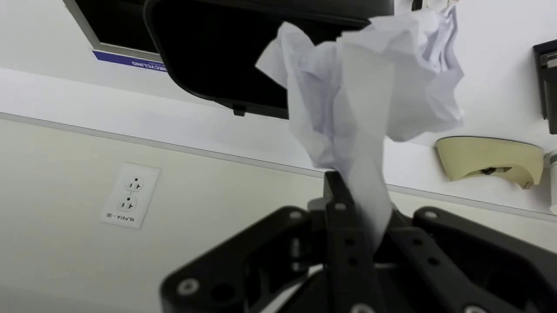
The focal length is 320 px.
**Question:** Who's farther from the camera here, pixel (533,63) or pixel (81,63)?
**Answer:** Pixel (81,63).

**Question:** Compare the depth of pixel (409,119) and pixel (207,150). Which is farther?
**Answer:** Pixel (207,150).

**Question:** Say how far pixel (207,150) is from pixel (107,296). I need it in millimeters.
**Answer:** About 321 millimetres.

